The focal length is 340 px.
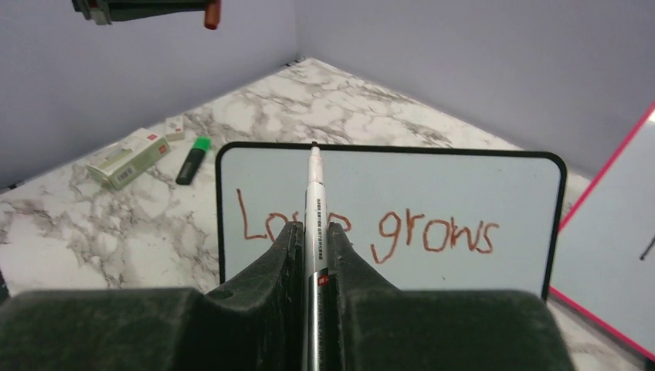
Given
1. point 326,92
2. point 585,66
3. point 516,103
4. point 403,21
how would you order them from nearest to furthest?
point 585,66 → point 516,103 → point 403,21 → point 326,92

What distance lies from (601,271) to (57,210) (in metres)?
0.710

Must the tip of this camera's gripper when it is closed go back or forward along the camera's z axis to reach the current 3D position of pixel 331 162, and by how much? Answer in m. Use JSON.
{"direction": "forward", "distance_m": 0.138}

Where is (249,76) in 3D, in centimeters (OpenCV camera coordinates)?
(-19.6, -27.1, 81.0)

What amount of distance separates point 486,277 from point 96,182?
569 millimetres

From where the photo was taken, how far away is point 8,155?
0.536 meters

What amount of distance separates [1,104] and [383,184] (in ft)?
1.959

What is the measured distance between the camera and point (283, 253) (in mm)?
104

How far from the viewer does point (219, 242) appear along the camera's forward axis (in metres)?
0.308

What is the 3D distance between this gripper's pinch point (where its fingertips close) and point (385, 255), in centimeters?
16.4

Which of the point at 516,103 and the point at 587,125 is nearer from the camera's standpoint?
the point at 587,125

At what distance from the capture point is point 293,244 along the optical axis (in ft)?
0.371

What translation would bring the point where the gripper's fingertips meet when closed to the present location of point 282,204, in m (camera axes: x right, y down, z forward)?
(-0.037, -0.004, 0.149)

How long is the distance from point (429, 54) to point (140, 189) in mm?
564

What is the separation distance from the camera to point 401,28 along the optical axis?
0.652m

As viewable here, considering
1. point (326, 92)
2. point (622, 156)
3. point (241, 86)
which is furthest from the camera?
point (241, 86)

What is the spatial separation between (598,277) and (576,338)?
71mm

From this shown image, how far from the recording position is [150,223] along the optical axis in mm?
472

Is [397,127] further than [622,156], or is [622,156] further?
[397,127]

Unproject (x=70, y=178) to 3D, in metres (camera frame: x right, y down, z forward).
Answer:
(-0.420, -0.014, 0.535)

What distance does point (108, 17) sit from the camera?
9.77 inches

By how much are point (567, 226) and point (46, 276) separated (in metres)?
0.631

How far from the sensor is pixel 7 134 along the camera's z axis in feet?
1.715

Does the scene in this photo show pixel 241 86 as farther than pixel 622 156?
Yes

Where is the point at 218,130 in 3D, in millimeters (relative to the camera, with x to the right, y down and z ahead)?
(-210, -108, 629)

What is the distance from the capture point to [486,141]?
0.605m

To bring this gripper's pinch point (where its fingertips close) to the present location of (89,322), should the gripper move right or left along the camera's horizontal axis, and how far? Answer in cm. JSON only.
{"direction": "left", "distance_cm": 1.8}
